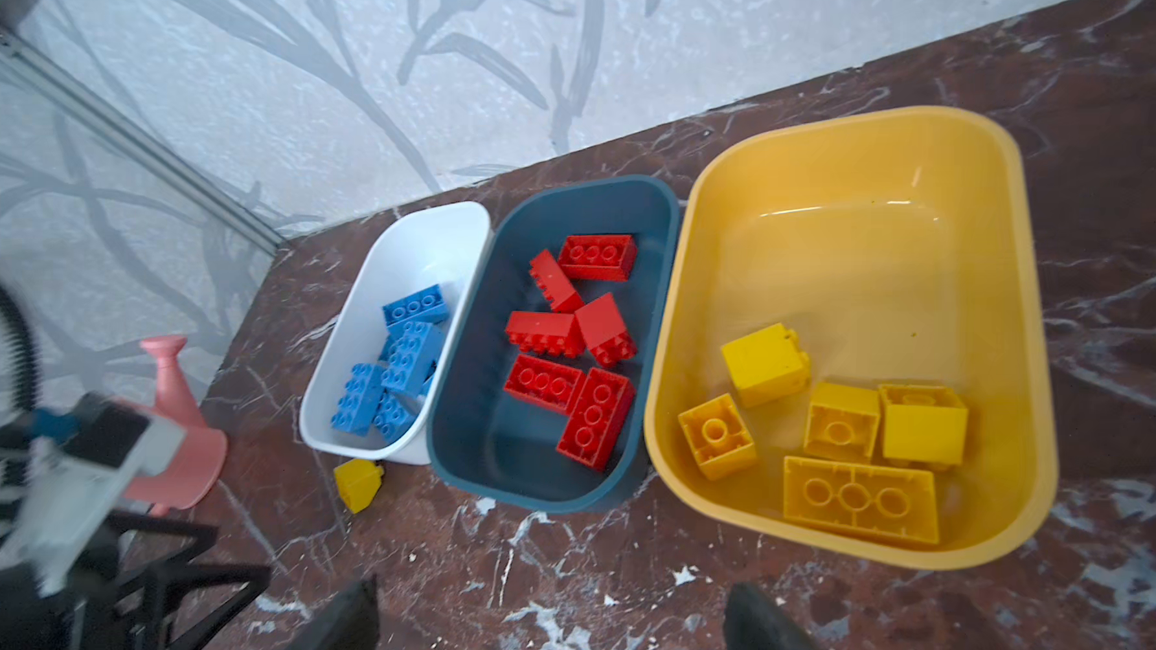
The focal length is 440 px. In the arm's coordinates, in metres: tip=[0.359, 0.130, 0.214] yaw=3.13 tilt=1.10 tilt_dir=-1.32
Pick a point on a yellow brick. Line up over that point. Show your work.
Yellow brick: pixel (843, 410)
Spot straight below the gripper: (711, 633)
Offset right in the image ≈ 0.094 m
Offset up in the image ≈ 0.095 m
Image right, in the arm's axes = (cos(yaw), sin(yaw)) = (cos(3.13), sin(3.13)) = (-1.000, 0.012)
Image up, in the arm's axes = (-sin(yaw), cos(yaw)) = (-0.012, -1.000)
Move = offset right × image right + offset up × image up = 0.094 × (-1.000, 0.012) + 0.095 × (-0.012, -1.000) = (-0.095, -0.094) m
Goal = tip + move = (0.359, 0.130) + (-0.095, -0.094) = (0.264, 0.036) m
Distance to move = √((-0.095)² + (-0.094)²) = 0.134 m
Lined up to begin with (within 0.02 m)? 0.134 ≥ 0.02, so no
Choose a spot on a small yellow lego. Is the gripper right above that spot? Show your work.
Small yellow lego: pixel (718, 437)
Spot straight below the gripper: (711, 633)
Offset right in the image ≈ 0.027 m
Offset up in the image ≈ 0.092 m
Image right, in the arm's axes = (cos(yaw), sin(yaw)) = (cos(3.13), sin(3.13)) = (-1.000, 0.012)
Image up, in the arm's axes = (-sin(yaw), cos(yaw)) = (-0.012, -1.000)
Move = offset right × image right + offset up × image up = 0.027 × (-1.000, 0.012) + 0.092 × (-0.012, -1.000) = (-0.028, -0.092) m
Goal = tip + move = (0.359, 0.130) + (-0.028, -0.092) = (0.331, 0.038) m
Distance to move = √((-0.028)² + (-0.092)²) = 0.096 m
Lined up (within 0.02 m)? 0.096 ≥ 0.02, so no
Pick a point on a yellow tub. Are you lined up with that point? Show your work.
Yellow tub: pixel (856, 230)
Spot straight below the gripper: (711, 633)
Offset right in the image ≈ 0.143 m
Offset up in the image ≈ 0.225 m
Image right, in the arm's axes = (cos(yaw), sin(yaw)) = (cos(3.13), sin(3.13)) = (-1.000, 0.012)
Image up, in the arm's axes = (-sin(yaw), cos(yaw)) = (-0.012, -1.000)
Move = offset right × image right + offset up × image up = 0.143 × (-1.000, 0.012) + 0.225 × (-0.012, -1.000) = (-0.146, -0.223) m
Goal = tip + move = (0.359, 0.130) + (-0.146, -0.223) = (0.213, -0.093) m
Distance to move = √((-0.146)² + (-0.223)²) = 0.267 m
Lined up (within 0.02 m)? 0.267 ≥ 0.02, so no
